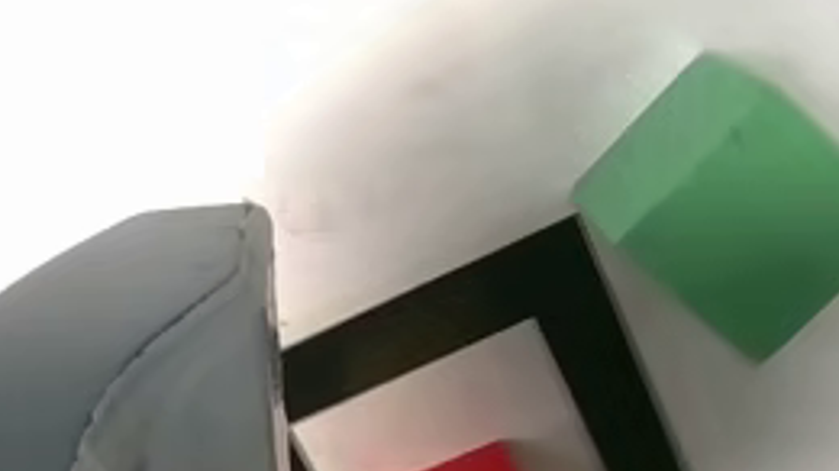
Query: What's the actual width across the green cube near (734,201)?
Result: 53 mm
